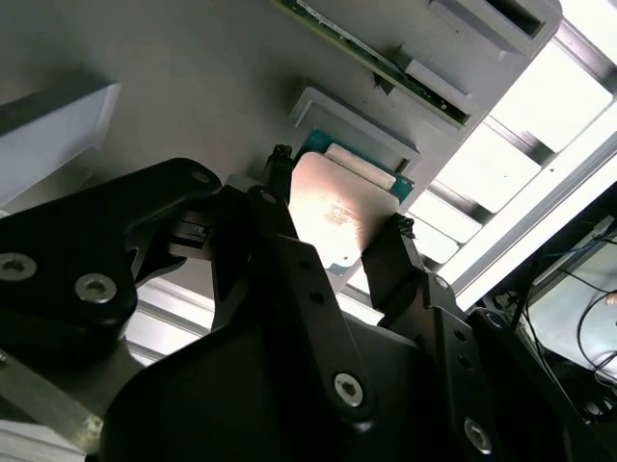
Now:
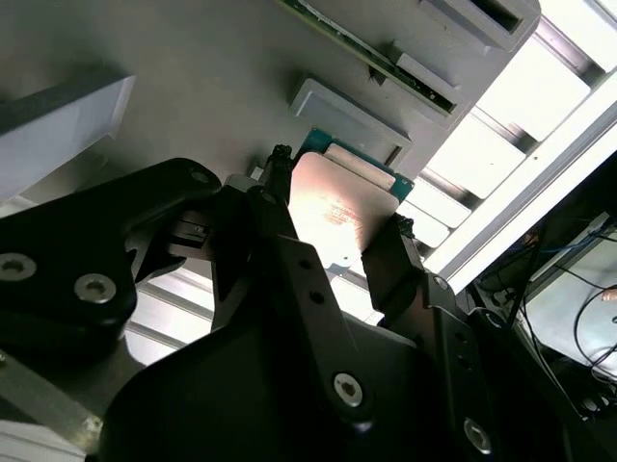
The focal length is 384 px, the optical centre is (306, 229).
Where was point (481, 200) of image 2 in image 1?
[492, 214]
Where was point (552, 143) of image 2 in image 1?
[570, 155]
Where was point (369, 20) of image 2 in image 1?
[375, 23]
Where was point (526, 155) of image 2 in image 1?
[542, 167]
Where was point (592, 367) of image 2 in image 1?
[595, 371]
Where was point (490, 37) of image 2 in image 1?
[508, 42]
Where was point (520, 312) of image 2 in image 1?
[522, 316]
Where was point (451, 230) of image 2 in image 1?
[460, 245]
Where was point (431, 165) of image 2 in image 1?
[440, 177]
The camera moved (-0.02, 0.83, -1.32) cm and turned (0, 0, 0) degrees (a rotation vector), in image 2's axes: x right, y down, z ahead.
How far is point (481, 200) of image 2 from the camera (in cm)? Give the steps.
In image 1: (492, 214)
Lens distortion: small
Without the rotation = (492, 214) rotated by (0, 0, 0) degrees = (492, 214)
Shift in y = 214 - 200 = 14 px
Pixels from centre = 214 - 229 = -15 px
Depth = (focal length * move down - pixels from centre * move ahead) / shift = (384 * 0.83 - (-15) * (-1.32)) / 14 = (318.72 - 19.8) / 14 = 298.92 / 14 = 21.4 cm
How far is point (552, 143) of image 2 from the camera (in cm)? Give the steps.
In image 1: (570, 155)
Lens distortion: small
Without the rotation = (570, 155) rotated by (0, 0, 0) degrees = (570, 155)
Shift in x = 570 - 552 = 18 px
Pixels from centre = 570 - 306 = 264 px
Depth = (focal length * move right - pixels from centre * move ahead) / shift = (384 * (-0.02) - 264 * (-1.32)) / 18 = (-7.68 - (-348.48)) / 18 = 340.8 / 18 = 18.9 cm
